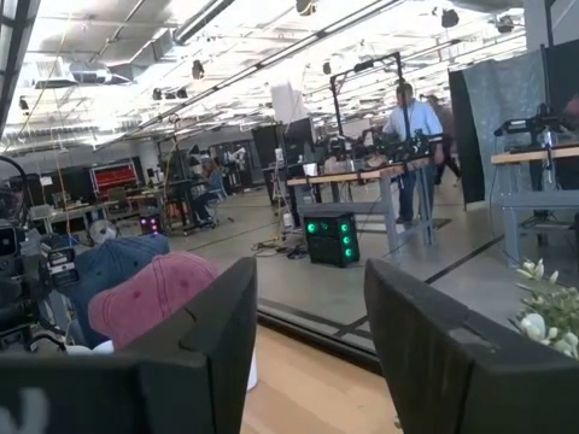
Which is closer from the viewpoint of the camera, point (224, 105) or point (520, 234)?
point (520, 234)

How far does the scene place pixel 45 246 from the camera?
569 mm

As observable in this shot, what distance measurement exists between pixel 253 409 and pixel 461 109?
15.850 ft

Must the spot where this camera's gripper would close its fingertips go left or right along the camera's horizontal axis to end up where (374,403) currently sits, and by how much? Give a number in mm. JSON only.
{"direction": "right", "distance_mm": 92}

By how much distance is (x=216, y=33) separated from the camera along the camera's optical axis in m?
4.644

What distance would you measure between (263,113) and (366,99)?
58.78 inches

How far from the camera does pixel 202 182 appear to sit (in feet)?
16.158

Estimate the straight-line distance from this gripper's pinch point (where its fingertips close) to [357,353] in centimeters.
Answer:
47.0

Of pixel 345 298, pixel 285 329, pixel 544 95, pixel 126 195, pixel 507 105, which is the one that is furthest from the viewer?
pixel 126 195

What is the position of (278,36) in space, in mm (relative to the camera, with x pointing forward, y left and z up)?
(4748, 144, 2197)

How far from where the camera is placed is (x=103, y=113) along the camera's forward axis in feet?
15.155

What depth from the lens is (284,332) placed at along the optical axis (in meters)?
0.661

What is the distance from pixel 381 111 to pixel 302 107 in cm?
100.9

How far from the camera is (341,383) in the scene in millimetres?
494

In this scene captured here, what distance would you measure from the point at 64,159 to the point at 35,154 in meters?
0.315

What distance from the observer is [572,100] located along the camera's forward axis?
9.729 ft

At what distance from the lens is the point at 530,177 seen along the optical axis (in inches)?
115.46

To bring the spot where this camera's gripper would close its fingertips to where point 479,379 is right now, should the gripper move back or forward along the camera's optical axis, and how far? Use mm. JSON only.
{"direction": "back", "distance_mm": 49}

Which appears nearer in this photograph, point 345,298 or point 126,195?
point 345,298

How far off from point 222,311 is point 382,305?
0.040m

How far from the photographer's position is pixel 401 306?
8.5 cm

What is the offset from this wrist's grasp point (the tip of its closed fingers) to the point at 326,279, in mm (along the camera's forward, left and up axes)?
(3222, -301, -504)

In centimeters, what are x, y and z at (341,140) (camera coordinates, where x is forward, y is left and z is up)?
(387.4, -50.8, 75.2)

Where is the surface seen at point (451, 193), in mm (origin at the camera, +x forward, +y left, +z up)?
(4848, -1956, 286)

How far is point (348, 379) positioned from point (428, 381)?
46.3 centimetres

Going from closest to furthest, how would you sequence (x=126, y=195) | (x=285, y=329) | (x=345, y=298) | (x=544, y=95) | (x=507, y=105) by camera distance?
(x=285, y=329) < (x=345, y=298) < (x=544, y=95) < (x=507, y=105) < (x=126, y=195)

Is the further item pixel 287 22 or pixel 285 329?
pixel 287 22
